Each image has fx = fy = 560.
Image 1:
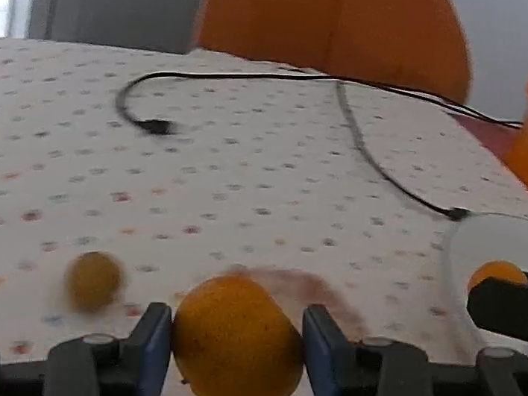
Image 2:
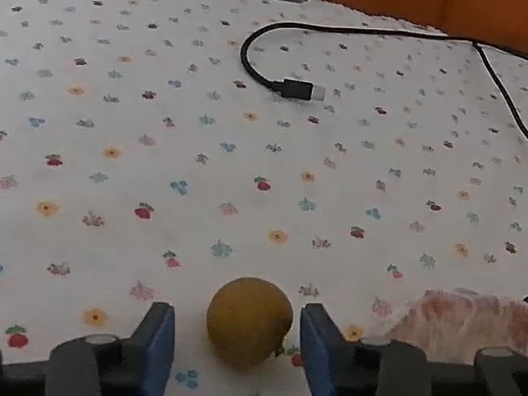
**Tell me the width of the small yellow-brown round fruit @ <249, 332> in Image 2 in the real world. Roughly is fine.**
Maybe 0.03 m.

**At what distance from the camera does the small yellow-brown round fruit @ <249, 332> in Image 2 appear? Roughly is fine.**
Maybe 0.16 m.

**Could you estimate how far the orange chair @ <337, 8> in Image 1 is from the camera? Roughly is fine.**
0.81 m, roughly.

